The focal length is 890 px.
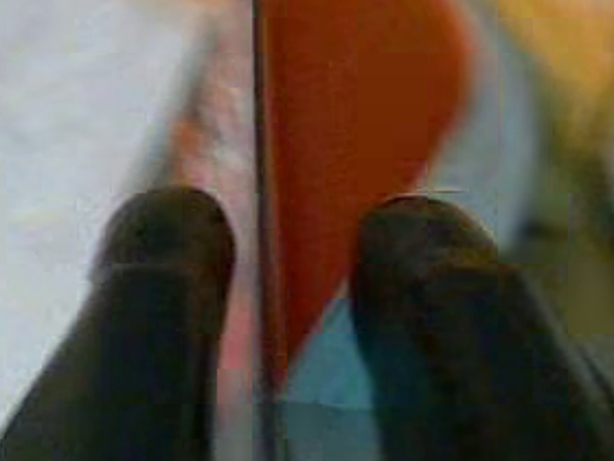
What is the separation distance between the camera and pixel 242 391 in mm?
79

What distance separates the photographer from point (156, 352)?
71mm

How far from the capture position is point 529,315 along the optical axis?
77 millimetres

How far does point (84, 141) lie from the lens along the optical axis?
34.8 centimetres

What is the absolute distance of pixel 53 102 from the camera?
387 mm

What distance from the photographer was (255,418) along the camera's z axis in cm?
7.8

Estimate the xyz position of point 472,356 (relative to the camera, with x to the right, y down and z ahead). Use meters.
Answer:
(0.013, 0.010, 0.073)

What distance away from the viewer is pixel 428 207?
9.8cm

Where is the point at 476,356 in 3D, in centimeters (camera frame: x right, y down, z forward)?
(1.3, 1.0, 7.3)

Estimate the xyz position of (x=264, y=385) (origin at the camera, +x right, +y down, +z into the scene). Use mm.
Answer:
(-4, 14, 86)

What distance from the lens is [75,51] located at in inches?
15.45

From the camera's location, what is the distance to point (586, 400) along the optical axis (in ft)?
0.231
